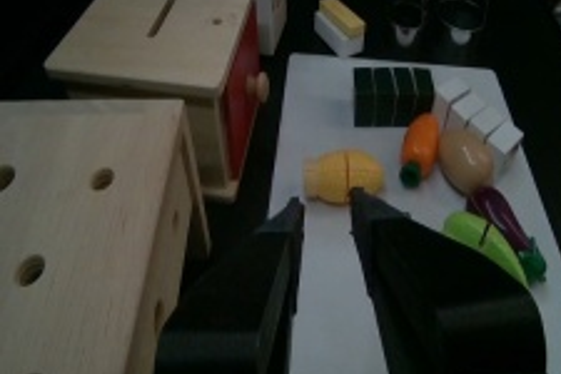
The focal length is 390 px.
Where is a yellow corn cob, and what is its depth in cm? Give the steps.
Location: (330, 178)
Endpoints: (305, 177), (382, 177)
Size in pixels = 382 - 305 = 77 px
Real size ~ 6.9 cm
Distance = focal length * real size / size in pixels = 390 * 6.9 / 77 = 34.9 cm
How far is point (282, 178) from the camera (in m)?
0.380
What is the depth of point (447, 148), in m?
0.373
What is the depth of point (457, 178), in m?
0.361
